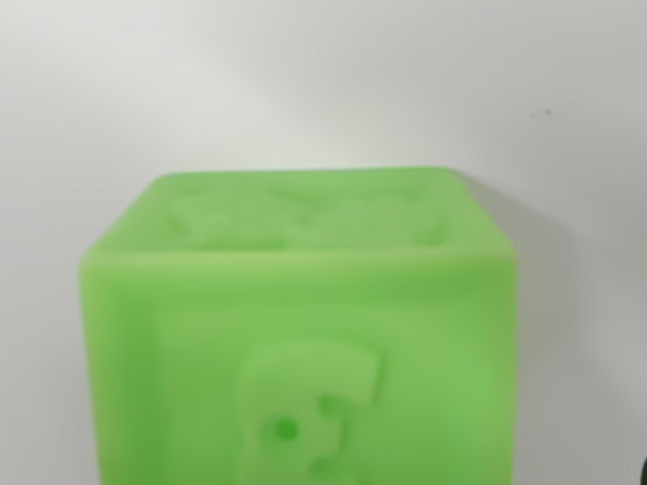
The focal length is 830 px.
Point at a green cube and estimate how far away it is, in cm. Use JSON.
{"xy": [303, 332], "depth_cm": 10.4}
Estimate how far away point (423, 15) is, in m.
0.139
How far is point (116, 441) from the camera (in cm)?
10.6
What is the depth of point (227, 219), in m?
0.119
